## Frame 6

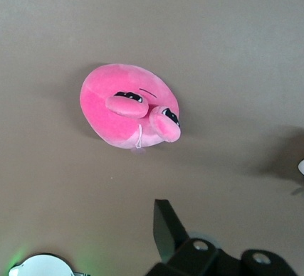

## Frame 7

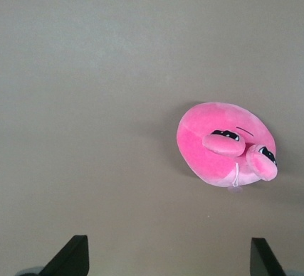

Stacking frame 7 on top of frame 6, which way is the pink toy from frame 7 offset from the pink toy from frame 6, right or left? right
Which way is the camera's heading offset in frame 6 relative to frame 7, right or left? right
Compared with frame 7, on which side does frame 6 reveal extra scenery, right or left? right
